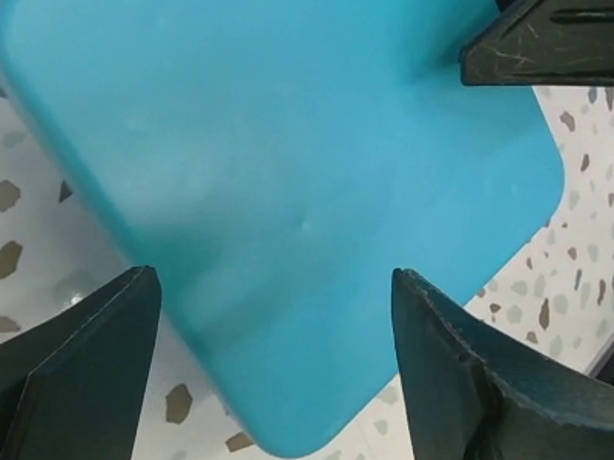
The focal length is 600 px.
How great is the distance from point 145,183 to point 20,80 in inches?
1.68

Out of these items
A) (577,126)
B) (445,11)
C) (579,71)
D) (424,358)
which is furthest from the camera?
(577,126)

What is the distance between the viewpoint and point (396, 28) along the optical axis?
0.724ft

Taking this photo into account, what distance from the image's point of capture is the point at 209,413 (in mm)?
261

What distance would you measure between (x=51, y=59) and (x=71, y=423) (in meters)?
0.099

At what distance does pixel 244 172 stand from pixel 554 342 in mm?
308

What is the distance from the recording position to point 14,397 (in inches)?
3.00

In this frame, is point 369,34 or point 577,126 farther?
point 577,126

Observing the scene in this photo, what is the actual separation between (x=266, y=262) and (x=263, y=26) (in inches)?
3.02

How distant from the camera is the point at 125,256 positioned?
0.570 ft

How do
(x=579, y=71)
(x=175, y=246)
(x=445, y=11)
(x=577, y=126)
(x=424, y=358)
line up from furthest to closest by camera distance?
(x=577, y=126) → (x=445, y=11) → (x=579, y=71) → (x=175, y=246) → (x=424, y=358)

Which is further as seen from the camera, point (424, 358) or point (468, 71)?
point (468, 71)

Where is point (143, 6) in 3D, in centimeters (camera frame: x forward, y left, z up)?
(16.6, 4.7, 6.4)

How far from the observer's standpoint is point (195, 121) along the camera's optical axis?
0.179 metres

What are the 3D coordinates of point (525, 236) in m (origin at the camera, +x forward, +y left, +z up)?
(0.265, -0.097, -0.003)

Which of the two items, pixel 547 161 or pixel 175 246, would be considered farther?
pixel 547 161

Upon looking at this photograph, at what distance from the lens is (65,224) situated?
0.223 meters

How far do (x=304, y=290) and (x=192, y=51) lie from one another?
86 millimetres

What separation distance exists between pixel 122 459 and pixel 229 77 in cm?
11.3

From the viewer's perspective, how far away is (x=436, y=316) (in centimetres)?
10.8

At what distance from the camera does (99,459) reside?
107mm

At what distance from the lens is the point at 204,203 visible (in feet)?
0.600

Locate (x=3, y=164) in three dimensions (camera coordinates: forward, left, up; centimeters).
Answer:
(20.9, 10.7, 2.3)
